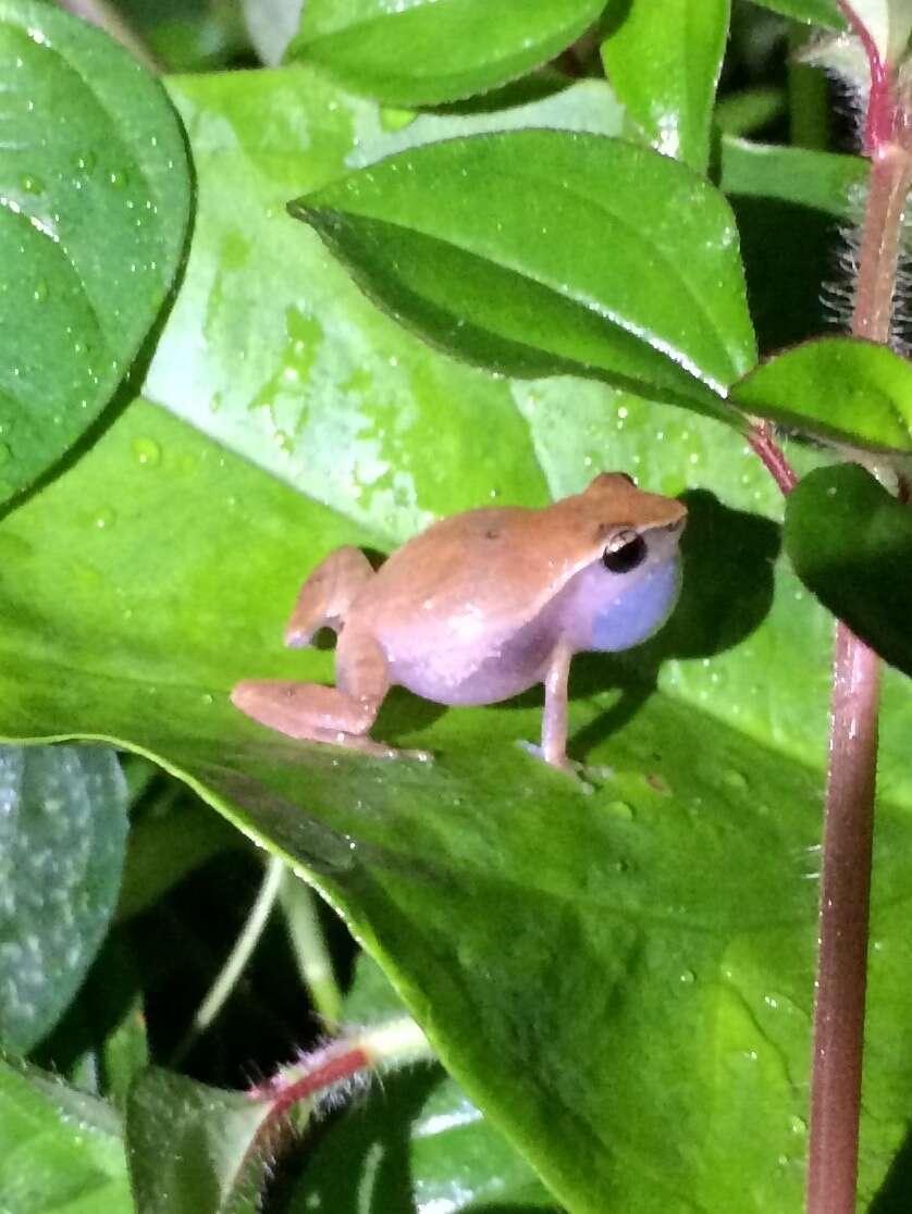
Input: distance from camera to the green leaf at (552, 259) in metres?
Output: 0.095 m
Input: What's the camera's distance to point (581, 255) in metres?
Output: 0.095 m
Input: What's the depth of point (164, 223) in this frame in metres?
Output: 0.108 m
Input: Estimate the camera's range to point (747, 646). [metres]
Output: 0.110 m
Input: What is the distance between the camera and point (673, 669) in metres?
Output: 0.111 m
